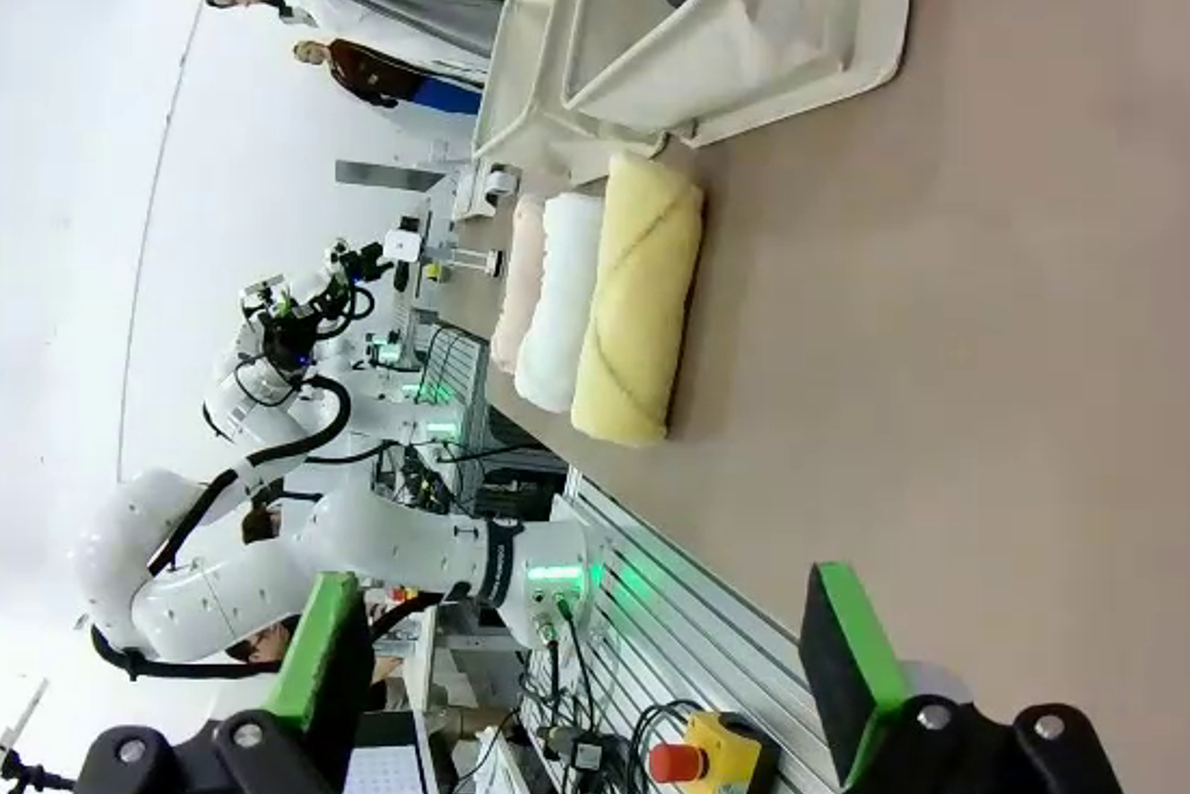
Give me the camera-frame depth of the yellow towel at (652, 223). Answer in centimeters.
57.7
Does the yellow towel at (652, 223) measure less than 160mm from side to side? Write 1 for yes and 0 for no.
1
